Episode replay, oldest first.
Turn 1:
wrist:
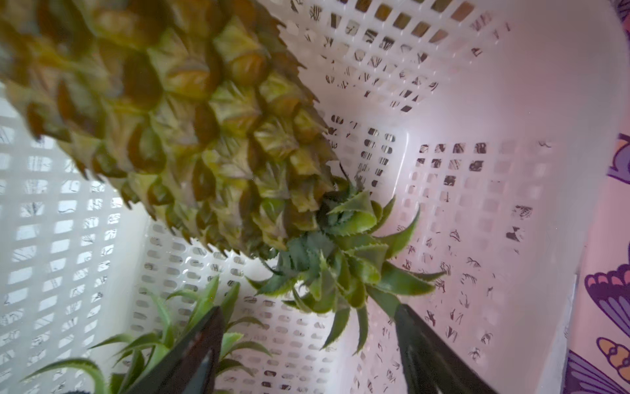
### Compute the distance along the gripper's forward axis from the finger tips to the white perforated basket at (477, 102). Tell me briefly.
Around 7.7 cm forward.

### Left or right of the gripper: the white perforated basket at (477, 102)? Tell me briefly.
Hmm, right.

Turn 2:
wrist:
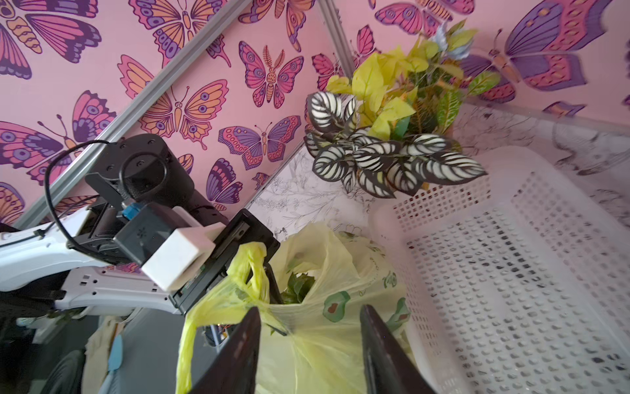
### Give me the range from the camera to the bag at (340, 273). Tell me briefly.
20.2 cm or so.

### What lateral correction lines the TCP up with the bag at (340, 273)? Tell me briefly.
For the bag at (340, 273): 2.7 cm right.

